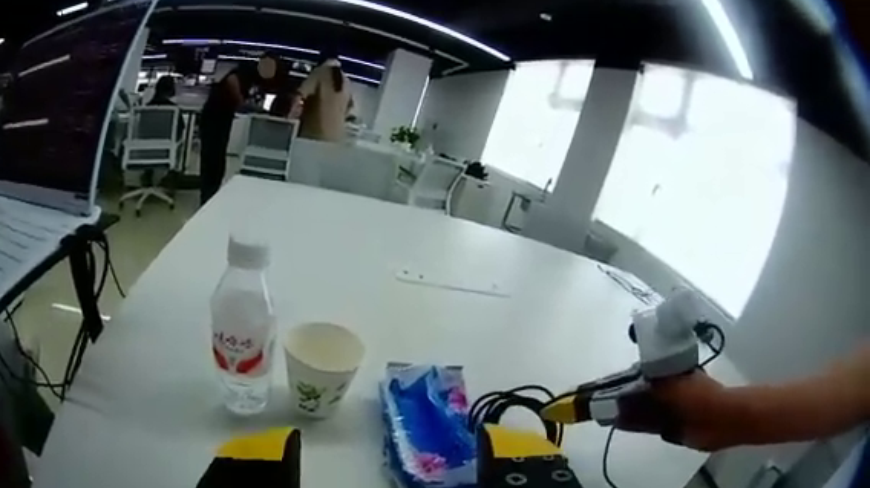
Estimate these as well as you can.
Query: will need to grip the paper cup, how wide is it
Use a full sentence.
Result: The paper cup is roughly 62 millimetres across.
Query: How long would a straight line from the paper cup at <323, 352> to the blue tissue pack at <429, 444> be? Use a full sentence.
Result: Measured in 3D, the distance from the paper cup at <323, 352> to the blue tissue pack at <429, 444> is 134 millimetres.
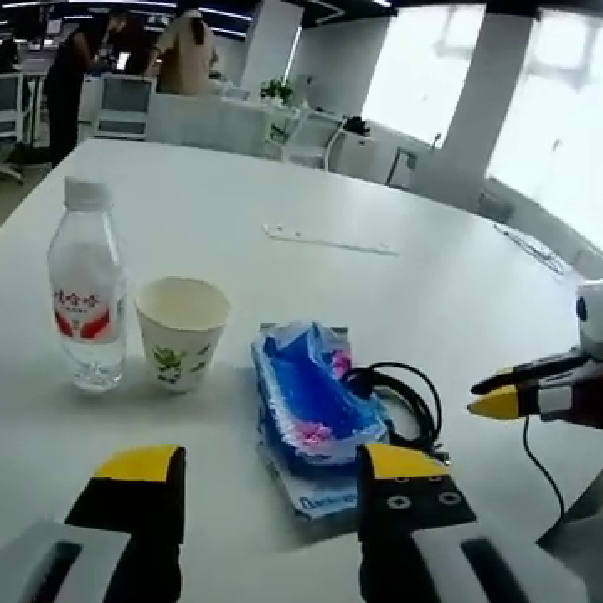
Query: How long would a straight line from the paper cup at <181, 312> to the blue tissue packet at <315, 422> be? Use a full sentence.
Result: Measured in 3D, the distance from the paper cup at <181, 312> to the blue tissue packet at <315, 422> is 143 millimetres.
